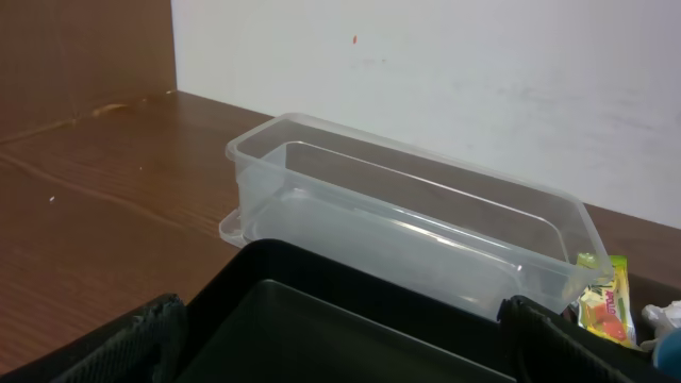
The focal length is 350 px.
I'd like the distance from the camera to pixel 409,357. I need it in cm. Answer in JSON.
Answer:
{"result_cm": 26.7}
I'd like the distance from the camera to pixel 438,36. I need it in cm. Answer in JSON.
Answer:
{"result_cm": 52.0}
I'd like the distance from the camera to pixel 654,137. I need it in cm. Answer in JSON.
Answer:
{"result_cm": 49.7}
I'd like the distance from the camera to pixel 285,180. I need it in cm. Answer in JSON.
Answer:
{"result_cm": 28.5}
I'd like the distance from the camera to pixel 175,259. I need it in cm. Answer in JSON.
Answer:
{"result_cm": 32.0}
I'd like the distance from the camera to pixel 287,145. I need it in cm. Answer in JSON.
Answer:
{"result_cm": 40.0}
